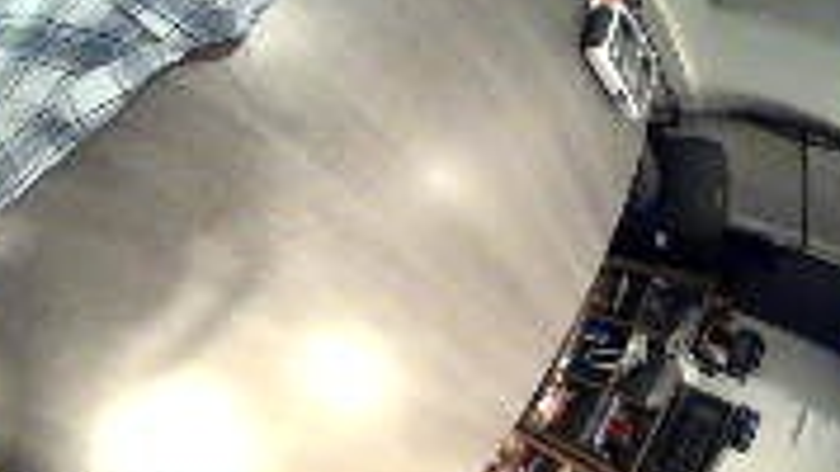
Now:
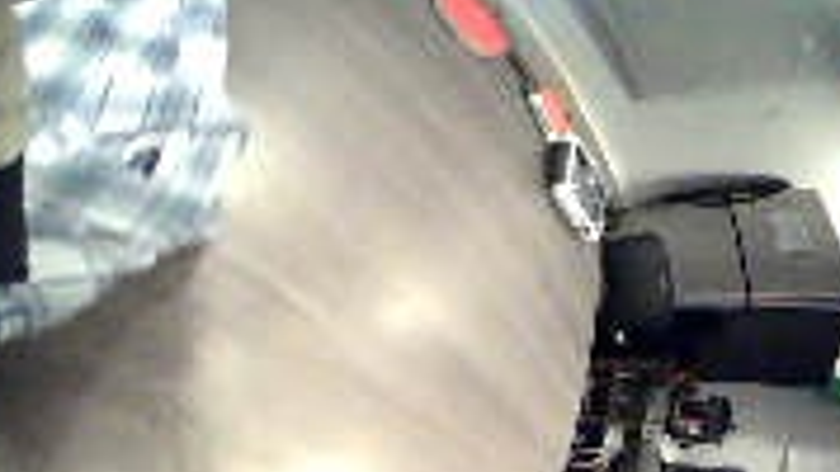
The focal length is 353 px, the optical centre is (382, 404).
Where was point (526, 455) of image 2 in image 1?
[522, 326]
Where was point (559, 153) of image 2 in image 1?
[600, 18]
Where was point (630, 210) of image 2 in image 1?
[697, 112]
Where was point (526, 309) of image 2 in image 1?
[538, 167]
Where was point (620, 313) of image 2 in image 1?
[666, 215]
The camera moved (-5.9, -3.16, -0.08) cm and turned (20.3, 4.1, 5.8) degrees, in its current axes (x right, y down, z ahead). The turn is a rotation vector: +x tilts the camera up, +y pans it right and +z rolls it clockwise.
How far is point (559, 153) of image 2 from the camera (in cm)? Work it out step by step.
Same point in image 1: (600, 18)
Lens distortion: too large to triangulate
Depth by eye ≈ 49.0 cm
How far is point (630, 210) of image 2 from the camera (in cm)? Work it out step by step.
Same point in image 1: (697, 112)
Lens distortion: too large to triangulate
Depth by eye ≈ 168.9 cm
